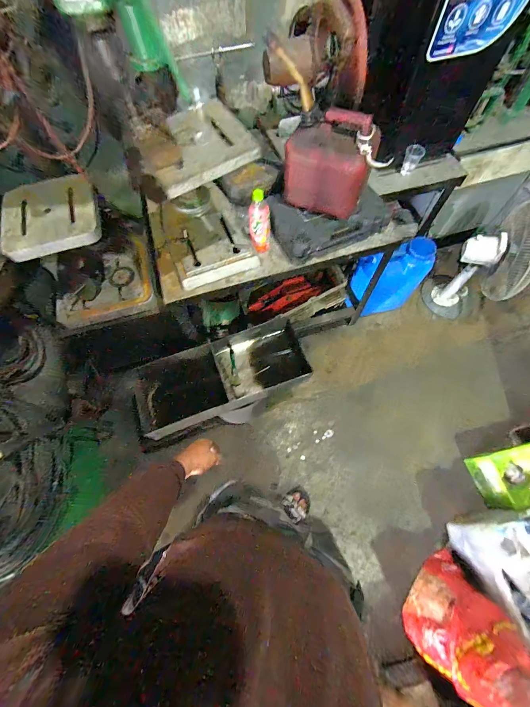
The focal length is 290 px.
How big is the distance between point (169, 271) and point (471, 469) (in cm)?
141.6

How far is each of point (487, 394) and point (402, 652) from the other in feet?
3.567

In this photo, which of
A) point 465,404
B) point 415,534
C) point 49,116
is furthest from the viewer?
point 465,404

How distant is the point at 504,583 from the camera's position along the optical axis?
92.2 centimetres

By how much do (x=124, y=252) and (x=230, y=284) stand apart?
0.481 metres

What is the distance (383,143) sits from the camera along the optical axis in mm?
968

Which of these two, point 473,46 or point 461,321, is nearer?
point 473,46

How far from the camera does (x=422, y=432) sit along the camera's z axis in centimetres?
135.1

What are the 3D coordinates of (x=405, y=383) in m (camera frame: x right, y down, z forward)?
(0.719, 0.153, 1.462)

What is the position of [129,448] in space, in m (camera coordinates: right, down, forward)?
(-0.559, 0.390, 1.180)

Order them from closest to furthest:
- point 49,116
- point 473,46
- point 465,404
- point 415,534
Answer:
point 473,46 → point 49,116 → point 415,534 → point 465,404

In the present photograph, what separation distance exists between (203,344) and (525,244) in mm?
1217

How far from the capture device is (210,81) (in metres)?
1.008

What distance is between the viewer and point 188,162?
2.059 ft

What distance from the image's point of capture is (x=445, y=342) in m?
1.462

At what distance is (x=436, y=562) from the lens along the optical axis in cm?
108.4

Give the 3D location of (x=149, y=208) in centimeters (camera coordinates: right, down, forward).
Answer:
(-42.9, -53.9, 106.4)

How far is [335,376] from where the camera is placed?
1.471 metres

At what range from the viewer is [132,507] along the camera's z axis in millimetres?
1126

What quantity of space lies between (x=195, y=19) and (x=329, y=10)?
0.412 meters

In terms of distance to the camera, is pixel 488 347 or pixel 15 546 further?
pixel 488 347

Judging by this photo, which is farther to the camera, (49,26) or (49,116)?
(49,116)

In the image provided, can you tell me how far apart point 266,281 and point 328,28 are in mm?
773
